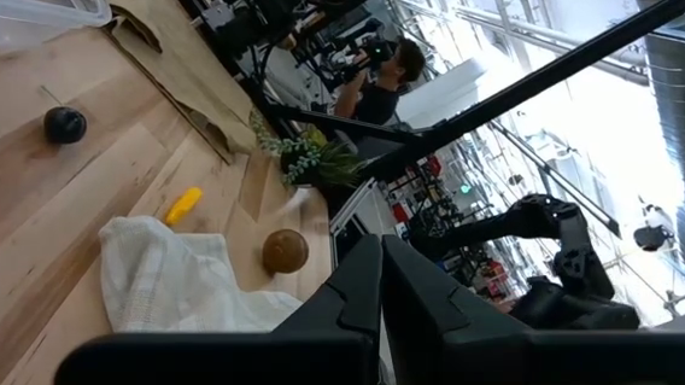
Prompt: Please report the distance between the lens and pixel x=511, y=57. (in cm)
Response: 402

Prompt: Now find how far pixel x=53, y=373 is from pixel x=58, y=39. (in cm)
Response: 27

Prompt: Out of pixel x=503, y=64 and pixel x=58, y=39, which is closer in?
Response: pixel x=58, y=39

Prompt: Is pixel x=604, y=174 in excess of 490 cm from the lens? (Y/N)
Response: N

Prompt: how far past pixel x=53, y=373 is pixel x=528, y=45, depth-wise
(in cm)
Response: 353

Prompt: At what distance from the camera does pixel x=444, y=40 appear (cm)?
Response: 427

Prompt: What's the length of the vector from pixel x=503, y=64 to pixel x=511, y=57 (cm)?
Response: 11

